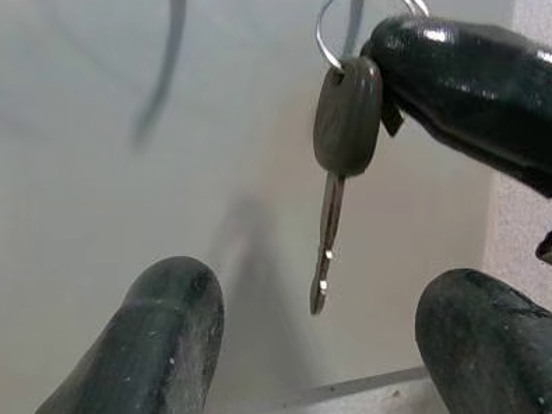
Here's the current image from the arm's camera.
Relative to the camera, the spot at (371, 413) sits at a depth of 25.6 centimetres.
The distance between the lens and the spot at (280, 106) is 19.4 centimetres.
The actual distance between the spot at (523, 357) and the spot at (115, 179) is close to 14.6 centimetres.
